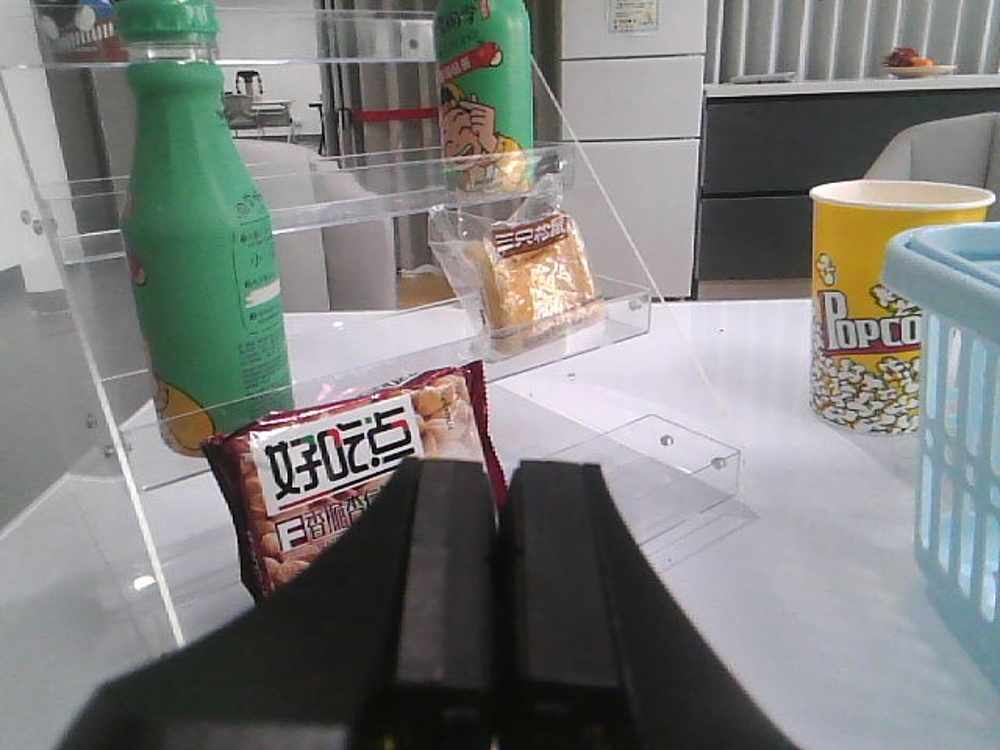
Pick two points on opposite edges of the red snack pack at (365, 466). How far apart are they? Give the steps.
Real size ≈ 13.6 cm
Edge pixels: (233, 519), (486, 419)
Size in the image = √((486 - 233)² + (519 - 419)²) = 272 px
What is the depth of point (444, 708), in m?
0.071
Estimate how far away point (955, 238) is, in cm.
39.6
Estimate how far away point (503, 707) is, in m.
0.072
